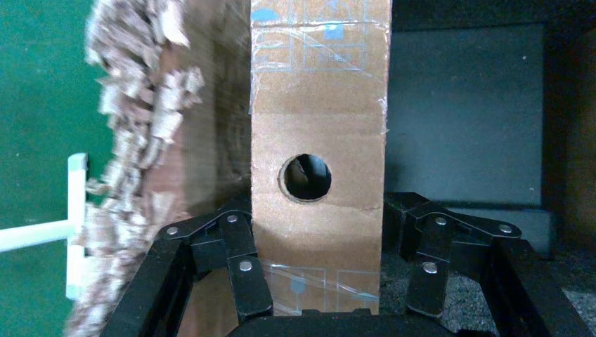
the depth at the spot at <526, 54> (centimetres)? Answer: approx. 28.3 cm
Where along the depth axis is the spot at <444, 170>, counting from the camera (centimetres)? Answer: approx. 30.3 cm
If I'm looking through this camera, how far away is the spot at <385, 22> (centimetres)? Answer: approx. 10.9 cm
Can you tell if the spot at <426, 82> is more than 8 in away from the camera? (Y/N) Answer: Y
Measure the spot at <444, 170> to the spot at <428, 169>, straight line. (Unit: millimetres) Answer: approx. 15 mm
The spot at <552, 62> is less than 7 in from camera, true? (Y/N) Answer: N
